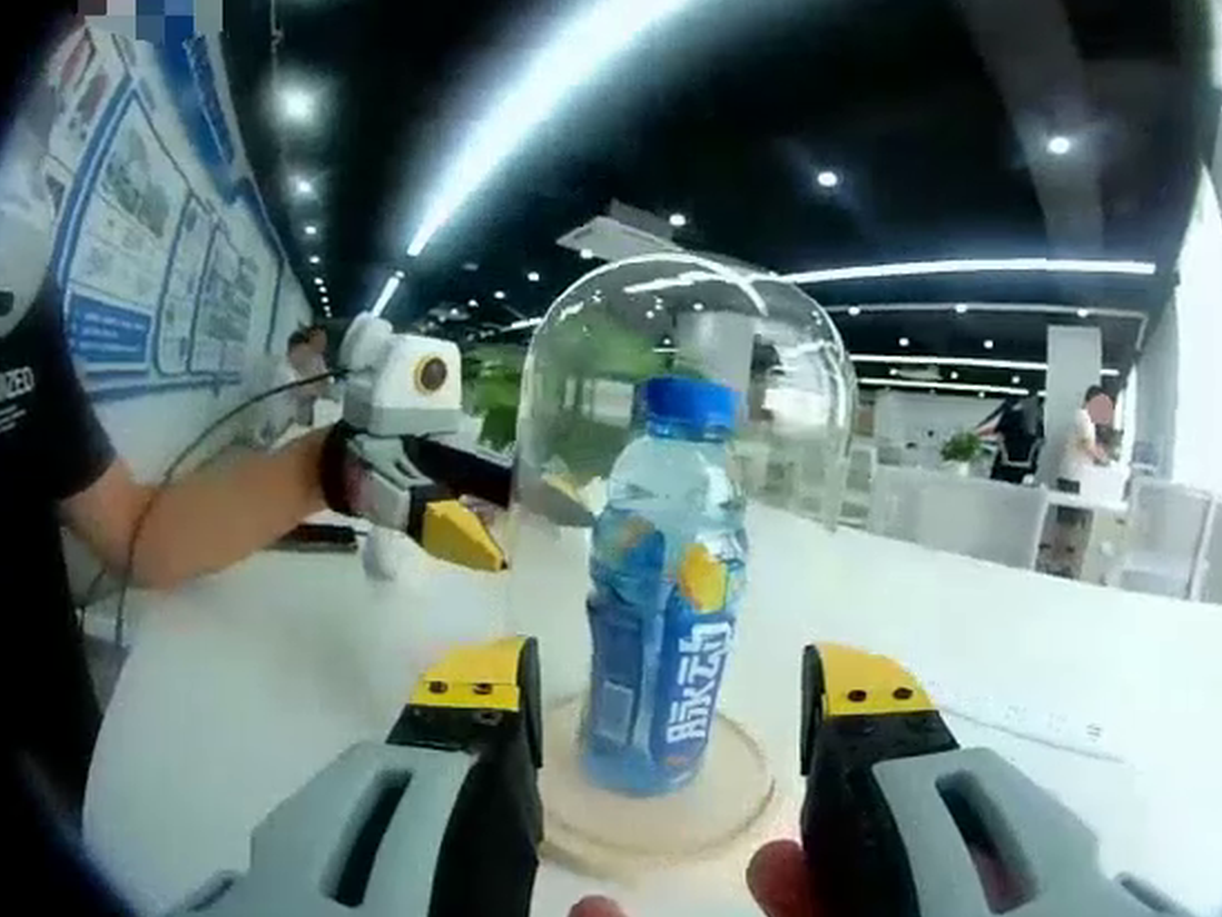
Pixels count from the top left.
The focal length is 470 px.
From this photo, how wide is the bottle at x=666, y=544 in cm? Reply in plain English. -> The width of the bottle at x=666, y=544 is 6 centimeters.
